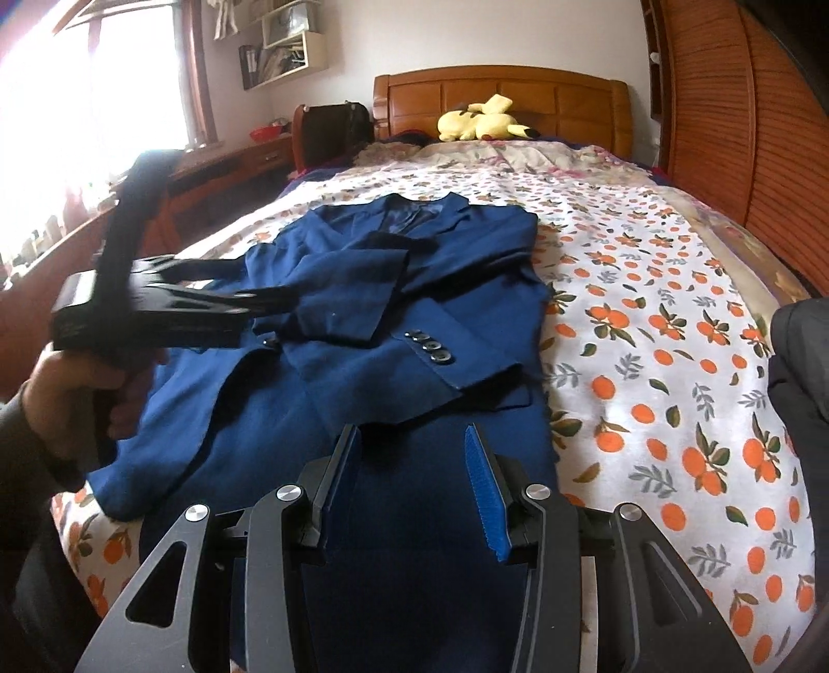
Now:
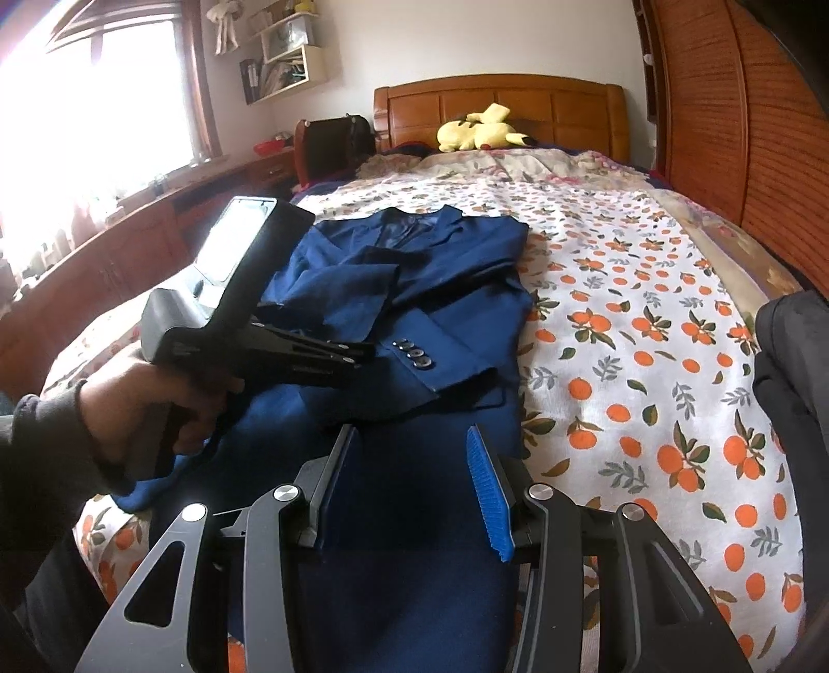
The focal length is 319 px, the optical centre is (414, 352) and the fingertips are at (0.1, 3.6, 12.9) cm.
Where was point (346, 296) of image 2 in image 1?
[351, 283]
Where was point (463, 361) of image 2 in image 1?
[485, 356]
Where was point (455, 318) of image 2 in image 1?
[470, 309]
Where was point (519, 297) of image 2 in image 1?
[536, 290]
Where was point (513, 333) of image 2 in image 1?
[534, 327]
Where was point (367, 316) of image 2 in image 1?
[376, 305]
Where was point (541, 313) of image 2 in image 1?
[559, 307]
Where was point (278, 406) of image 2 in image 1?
[282, 401]
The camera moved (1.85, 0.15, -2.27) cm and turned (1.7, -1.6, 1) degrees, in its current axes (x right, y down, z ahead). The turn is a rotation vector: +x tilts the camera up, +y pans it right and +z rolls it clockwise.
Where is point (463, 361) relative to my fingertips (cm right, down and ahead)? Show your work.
In image 1: (485, 356)
Lens distortion: small
Corrected for the turn = (485, 356) rotated by (-1.7, 1.6, -1) degrees = (495, 364)
Parallax in x = 495 - 463 = 32 px
Pixels from centre = 495 - 414 = 81 px
Depth = (focal length * move right - pixels from centre * move ahead) / parallax = (319 * 1.85 - 81 * (-2.27)) / 32 = (590.15 - (-183.87)) / 32 = 774.02 / 32 = 24.2 cm
Right of the camera = (x - centre x) * depth / focal length = (463 - 414) * 24.2 / 319 = 3.7 cm
Down from the camera = (y - centre y) * depth / focal length = (361 - 352) * 24.2 / 319 = 0.7 cm
From the fingertips = (right, down, depth) - fingertips = (3.7, 0.7, 24.2) - (0.1, 3.6, 12.9) = (3.6, -2.9, 11.3) cm
Would the fingertips close on that exact spot? no
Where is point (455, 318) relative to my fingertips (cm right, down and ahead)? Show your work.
In image 1: (470, 309)
Lens distortion: small
Corrected for the turn = (470, 309) rotated by (-1.7, 1.6, -1) degrees = (478, 317)
Parallax in x = 478 - 455 = 23 px
Pixels from centre = 478 - 414 = 64 px
Depth = (focal length * move right - pixels from centre * move ahead) / parallax = (319 * 1.85 - 64 * (-2.27)) / 23 = (590.15 - (-145.28)) / 23 = 735.43 / 23 = 32.0 cm
Right of the camera = (x - centre x) * depth / focal length = (455 - 414) * 32.0 / 319 = 4.1 cm
Down from the camera = (y - centre y) * depth / focal length = (318 - 352) * 32.0 / 319 = -3.4 cm
From the fingertips = (right, down, depth) - fingertips = (4.1, -3.4, 32.0) - (0.1, 3.6, 12.9) = (4.0, -7.0, 19.1) cm
Would the fingertips close on that exact spot? no
